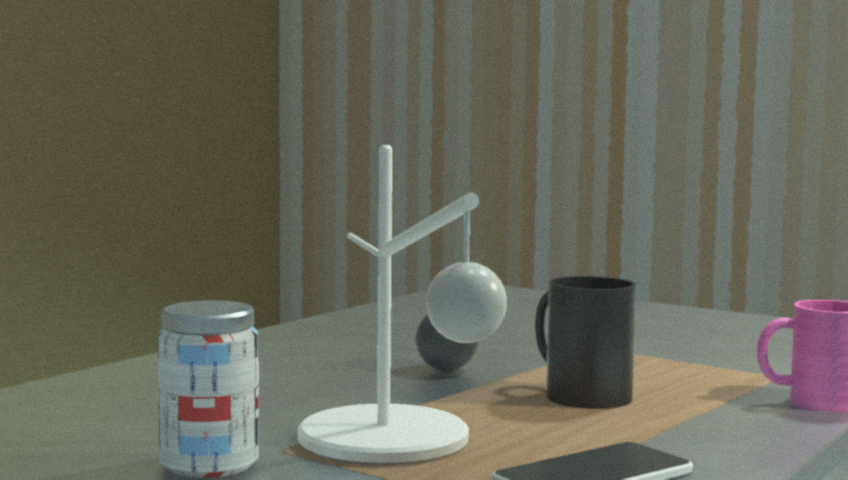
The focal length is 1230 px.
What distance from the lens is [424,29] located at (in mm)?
4918

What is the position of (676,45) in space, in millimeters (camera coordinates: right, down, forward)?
(895, -689, 4375)

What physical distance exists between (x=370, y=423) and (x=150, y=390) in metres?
0.28

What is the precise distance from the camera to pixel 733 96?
14.057 ft

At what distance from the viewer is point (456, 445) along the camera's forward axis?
3.298ft

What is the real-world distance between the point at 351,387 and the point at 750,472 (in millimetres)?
420

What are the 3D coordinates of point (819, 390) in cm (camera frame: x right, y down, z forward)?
(37.1, 14.1, 115.9)

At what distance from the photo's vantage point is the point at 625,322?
45.48 inches

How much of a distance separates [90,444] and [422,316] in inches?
25.84

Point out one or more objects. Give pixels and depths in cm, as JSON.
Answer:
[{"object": "mug", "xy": [813, 355], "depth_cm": 116.0}, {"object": "jar", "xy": [208, 388], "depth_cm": 92.7}]

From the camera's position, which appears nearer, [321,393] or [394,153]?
[321,393]

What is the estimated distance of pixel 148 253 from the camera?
186.29 inches

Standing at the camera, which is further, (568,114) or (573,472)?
(568,114)

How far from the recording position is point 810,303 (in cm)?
120.9

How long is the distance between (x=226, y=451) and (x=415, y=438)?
0.514 ft

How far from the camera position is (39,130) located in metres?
4.24

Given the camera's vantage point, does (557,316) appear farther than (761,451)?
Yes

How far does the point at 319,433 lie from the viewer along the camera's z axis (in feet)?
3.32
